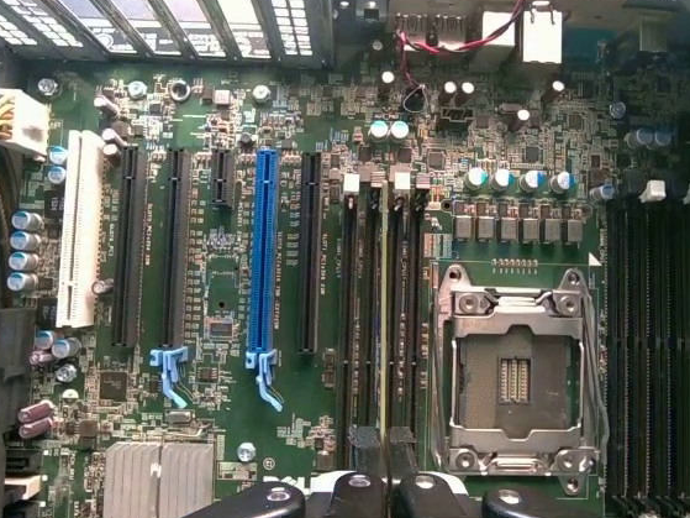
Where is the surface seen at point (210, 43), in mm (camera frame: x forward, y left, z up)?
(213, 59, 95)

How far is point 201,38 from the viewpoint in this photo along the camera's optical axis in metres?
0.209

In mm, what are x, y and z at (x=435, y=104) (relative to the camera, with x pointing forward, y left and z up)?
(228, -43, 73)

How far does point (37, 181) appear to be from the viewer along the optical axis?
0.227 metres

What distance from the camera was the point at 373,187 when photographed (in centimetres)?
20.9

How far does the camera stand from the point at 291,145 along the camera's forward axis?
22.7 cm

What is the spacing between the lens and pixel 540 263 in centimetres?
22.4

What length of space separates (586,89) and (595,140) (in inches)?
0.99

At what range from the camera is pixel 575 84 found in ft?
0.752

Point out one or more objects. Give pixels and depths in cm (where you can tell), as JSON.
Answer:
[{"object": "empty processor socket", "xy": [516, 371], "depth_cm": 22.3}, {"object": "ram", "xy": [386, 324]}, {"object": "motherboard", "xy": [225, 324], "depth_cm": 22.3}]

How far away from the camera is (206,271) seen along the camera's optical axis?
225mm

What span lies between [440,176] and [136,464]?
0.186 meters

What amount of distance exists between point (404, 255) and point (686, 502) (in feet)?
0.553

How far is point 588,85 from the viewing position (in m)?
0.229

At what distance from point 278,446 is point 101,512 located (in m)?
0.084
